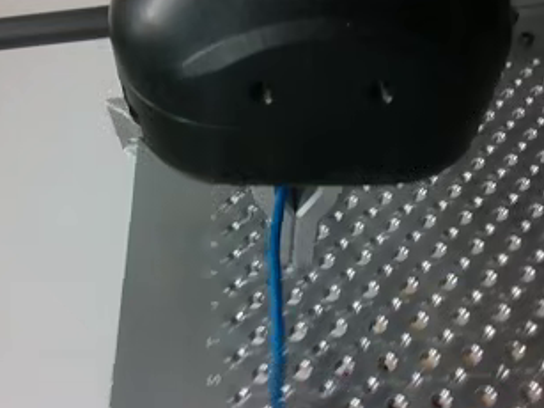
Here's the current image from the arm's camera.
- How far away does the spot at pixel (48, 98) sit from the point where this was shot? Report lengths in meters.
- 0.454 meters.
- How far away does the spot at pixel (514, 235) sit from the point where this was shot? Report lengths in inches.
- Maybe 11.8 inches.
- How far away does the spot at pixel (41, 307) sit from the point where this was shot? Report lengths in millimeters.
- Around 320 millimeters.
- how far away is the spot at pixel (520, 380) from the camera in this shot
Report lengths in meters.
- Depth: 0.248 meters.
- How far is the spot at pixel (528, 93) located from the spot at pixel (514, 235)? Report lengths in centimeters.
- They're about 12.6 centimeters apart.
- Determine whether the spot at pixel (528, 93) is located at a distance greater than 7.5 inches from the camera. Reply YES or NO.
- YES.
